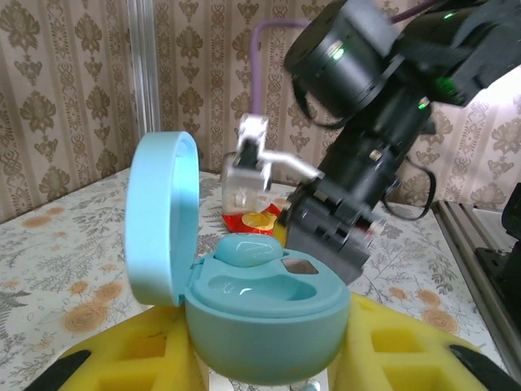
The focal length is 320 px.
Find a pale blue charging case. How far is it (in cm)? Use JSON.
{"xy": [266, 305], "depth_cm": 6.1}
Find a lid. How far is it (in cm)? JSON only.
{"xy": [161, 213], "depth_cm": 5.5}
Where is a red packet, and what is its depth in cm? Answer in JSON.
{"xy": [245, 223], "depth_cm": 51.3}
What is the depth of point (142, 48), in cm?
75.2
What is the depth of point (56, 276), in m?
0.400
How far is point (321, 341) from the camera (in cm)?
6.2
